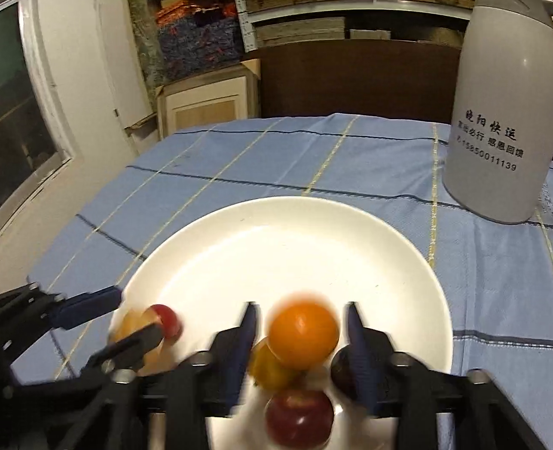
depth to the orange at (303, 334) (cm): 9.5
viewer distance to the yellow tomato at (269, 367) (cm): 13.4
lens-to-dark red fruit at (299, 420) distance (cm): 10.5
range the dark plum-like fruit at (342, 373) to the yellow tomato at (269, 367) (cm): 4.1
depth margin the blue checked cloth at (258, 156) over the surface at (172, 285) (cm): 19.3
